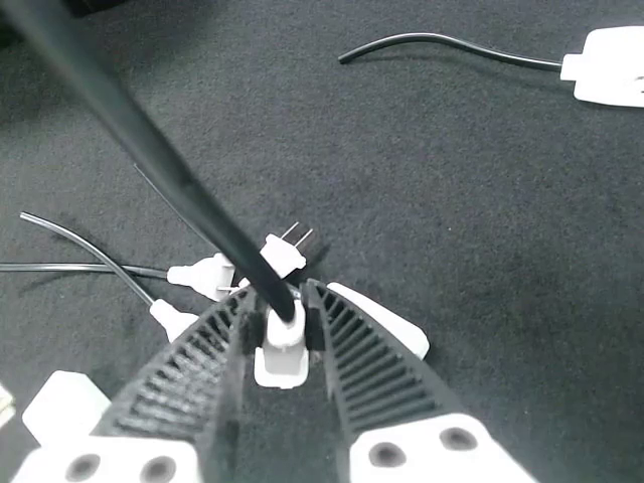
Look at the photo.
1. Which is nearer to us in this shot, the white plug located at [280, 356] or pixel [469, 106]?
The nearer one is the white plug located at [280, 356].
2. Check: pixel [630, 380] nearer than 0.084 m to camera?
No.
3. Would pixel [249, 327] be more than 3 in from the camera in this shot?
Yes.
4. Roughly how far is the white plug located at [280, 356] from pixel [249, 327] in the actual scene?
Just about 15 mm.
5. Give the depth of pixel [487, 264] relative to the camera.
Roughly 199 mm.
